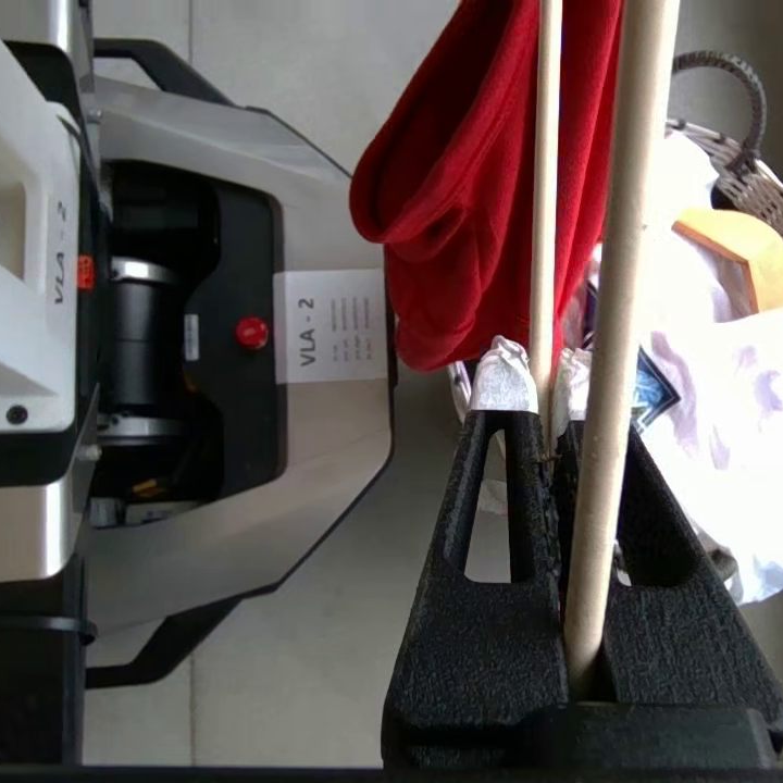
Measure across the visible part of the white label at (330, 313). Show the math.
Actual size ≈ 10.1 cm
Opposite edges: (330, 271), (332, 381)
Apparent size = √((332 − 330)² + (381 − 271)²) = 110 px
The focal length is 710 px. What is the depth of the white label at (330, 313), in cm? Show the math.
Distance from the camera = focal length × actual size ÷ apparent size = 710 × 10.1 ÷ 110 = 65.2 cm
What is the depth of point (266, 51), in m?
0.923
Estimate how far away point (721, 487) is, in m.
0.554
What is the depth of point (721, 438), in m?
0.566
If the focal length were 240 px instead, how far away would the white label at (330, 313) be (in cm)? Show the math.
Distance from the camera = focal length × actual size ÷ apparent size = 240 × 10.1 ÷ 110 = 22.0 cm
